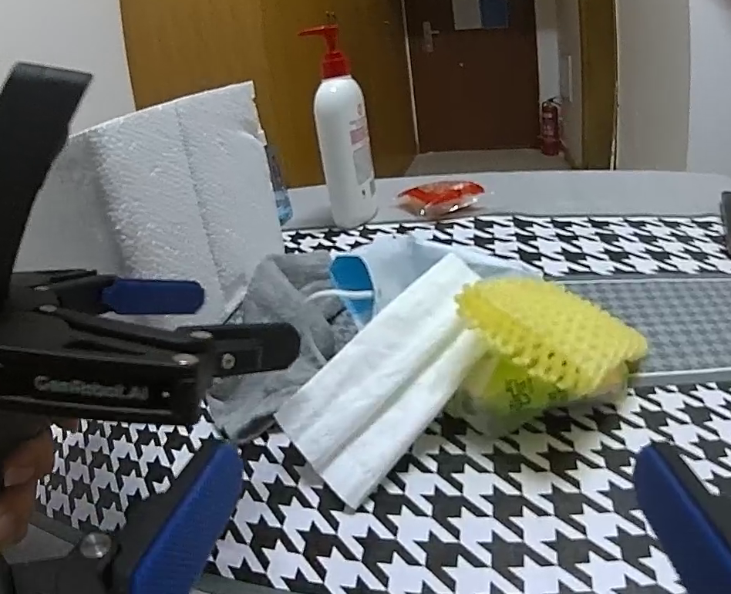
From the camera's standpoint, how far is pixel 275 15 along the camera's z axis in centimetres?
139.0

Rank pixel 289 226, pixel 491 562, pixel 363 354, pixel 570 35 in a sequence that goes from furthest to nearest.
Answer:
pixel 570 35 → pixel 289 226 → pixel 363 354 → pixel 491 562

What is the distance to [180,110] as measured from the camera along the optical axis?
0.887 ft

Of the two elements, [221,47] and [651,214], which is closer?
[651,214]

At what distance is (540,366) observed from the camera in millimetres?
165

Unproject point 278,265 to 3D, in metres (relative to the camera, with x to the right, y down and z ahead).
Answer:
(-0.050, -0.018, 0.266)

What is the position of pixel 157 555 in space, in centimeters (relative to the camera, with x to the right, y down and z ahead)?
(-4.0, 4.6, 7.1)

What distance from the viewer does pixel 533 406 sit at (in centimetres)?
18.8

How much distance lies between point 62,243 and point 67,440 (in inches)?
4.96

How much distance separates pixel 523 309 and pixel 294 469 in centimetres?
12.6

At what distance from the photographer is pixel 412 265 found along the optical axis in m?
0.268

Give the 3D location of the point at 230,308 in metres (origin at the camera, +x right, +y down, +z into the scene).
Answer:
(-0.099, 0.008, 0.339)

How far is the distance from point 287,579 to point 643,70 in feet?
6.018

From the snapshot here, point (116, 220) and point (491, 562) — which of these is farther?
point (116, 220)

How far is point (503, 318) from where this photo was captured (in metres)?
0.180

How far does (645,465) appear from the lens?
0.301 ft

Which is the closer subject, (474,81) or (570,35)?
(570,35)

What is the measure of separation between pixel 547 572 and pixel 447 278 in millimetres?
140

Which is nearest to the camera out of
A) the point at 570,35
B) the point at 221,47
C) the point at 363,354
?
the point at 363,354

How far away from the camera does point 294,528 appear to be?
17.9 cm

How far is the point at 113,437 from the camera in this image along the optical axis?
0.813 ft

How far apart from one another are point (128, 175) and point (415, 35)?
383.7cm

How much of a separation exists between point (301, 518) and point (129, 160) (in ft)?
0.668
